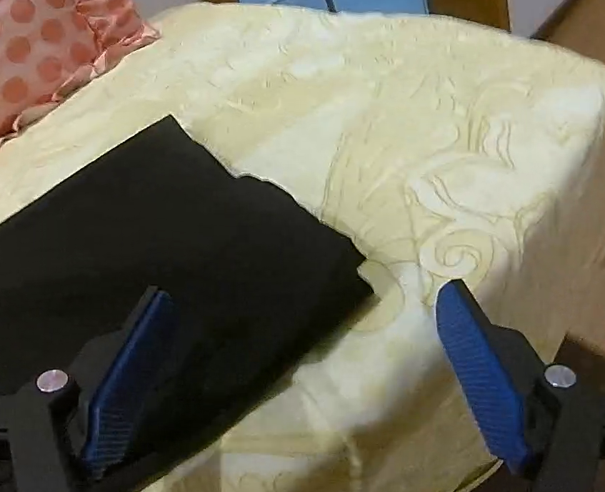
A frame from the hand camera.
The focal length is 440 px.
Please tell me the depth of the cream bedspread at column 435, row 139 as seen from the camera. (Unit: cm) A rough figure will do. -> Roughly 17 cm from the viewpoint.
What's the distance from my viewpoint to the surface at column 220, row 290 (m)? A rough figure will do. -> Looks like 0.14 m.
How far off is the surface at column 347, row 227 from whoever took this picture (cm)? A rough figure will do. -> Looks like 16 cm.
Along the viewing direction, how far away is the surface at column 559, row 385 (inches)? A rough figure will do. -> The surface at column 559, row 385 sits about 3 in away.
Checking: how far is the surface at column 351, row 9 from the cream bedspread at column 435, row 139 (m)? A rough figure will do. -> Best guess: 1.21 m.
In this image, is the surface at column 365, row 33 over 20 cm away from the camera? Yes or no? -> Yes.
